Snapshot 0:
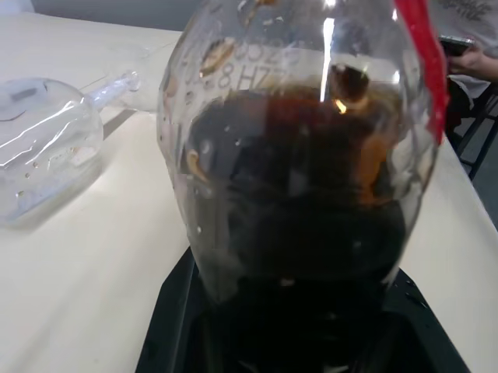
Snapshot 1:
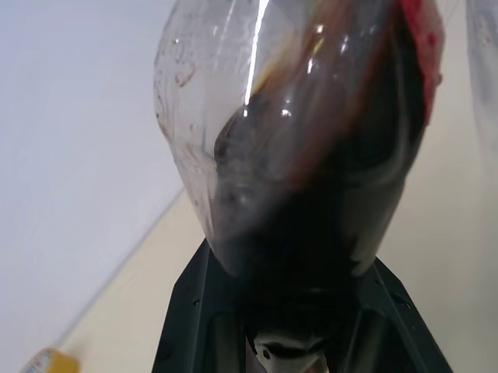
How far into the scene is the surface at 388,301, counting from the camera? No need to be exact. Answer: ~63 mm
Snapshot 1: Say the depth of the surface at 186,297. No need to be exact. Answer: ~63 mm
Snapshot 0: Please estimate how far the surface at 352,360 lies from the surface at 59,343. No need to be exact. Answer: ~127 mm
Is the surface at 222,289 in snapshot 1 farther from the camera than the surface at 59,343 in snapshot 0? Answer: no
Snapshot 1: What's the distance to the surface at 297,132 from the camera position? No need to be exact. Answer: ~67 mm
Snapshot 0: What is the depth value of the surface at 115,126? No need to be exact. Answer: ~272 mm
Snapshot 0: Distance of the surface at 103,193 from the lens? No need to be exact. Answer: ~209 mm
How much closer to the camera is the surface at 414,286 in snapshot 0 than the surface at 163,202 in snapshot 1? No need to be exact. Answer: 552 mm
